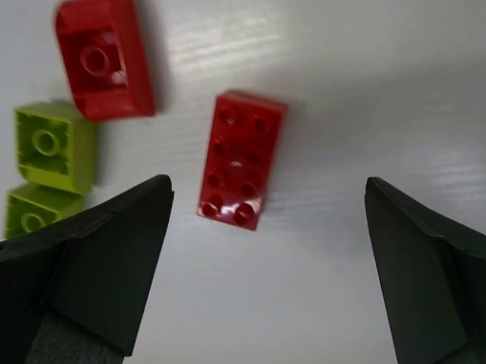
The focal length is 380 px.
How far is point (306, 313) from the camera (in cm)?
21.7
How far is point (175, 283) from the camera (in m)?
0.225
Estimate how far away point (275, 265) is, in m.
0.212
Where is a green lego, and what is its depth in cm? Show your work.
Pixel: (55, 139)
Endpoints: (55, 103), (55, 188)
Size in pixels = 188 - 103 = 85 px
Real size ~ 4.5 cm
Distance from the camera = focal length * real size / size in pixels = 380 * 4.5 / 85 = 20.1 cm
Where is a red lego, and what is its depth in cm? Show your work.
Pixel: (95, 26)
Endpoints: (65, 67), (142, 50)
Size in pixels = sqrt((142 - 65)**2 + (67 - 50)**2) = 79 px
Real size ~ 3.6 cm
Distance from the camera = focal length * real size / size in pixels = 380 * 3.6 / 79 = 17.3 cm
